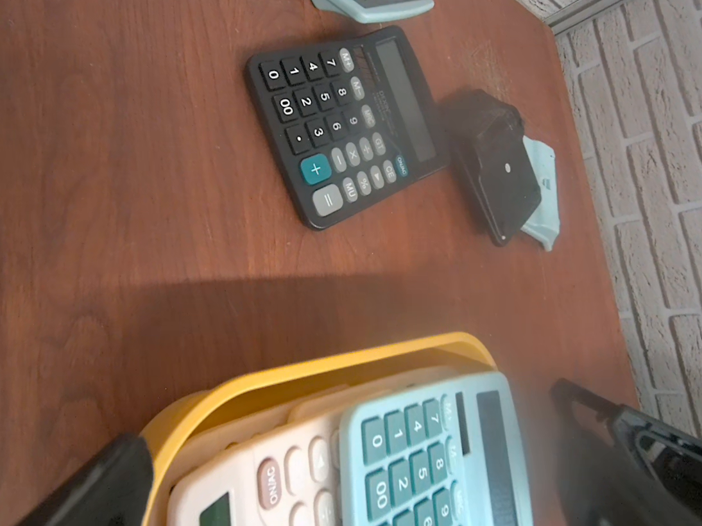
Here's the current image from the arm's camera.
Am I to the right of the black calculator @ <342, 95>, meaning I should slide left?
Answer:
Yep
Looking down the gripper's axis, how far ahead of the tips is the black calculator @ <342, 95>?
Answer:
25.4 cm along the approach axis.
